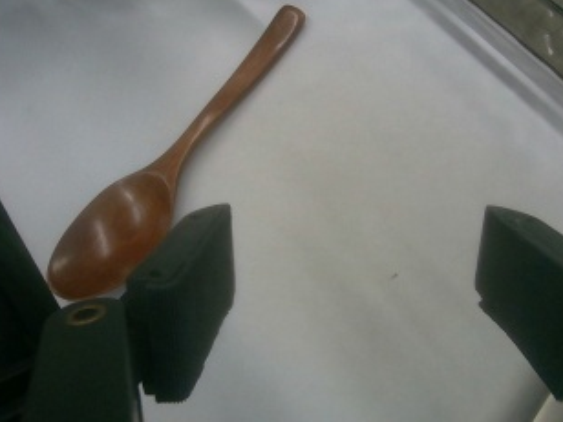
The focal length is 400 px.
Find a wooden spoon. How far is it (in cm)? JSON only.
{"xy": [119, 227], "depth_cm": 17.4}
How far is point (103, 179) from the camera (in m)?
0.200
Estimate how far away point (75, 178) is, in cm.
20.1
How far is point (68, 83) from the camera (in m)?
0.217
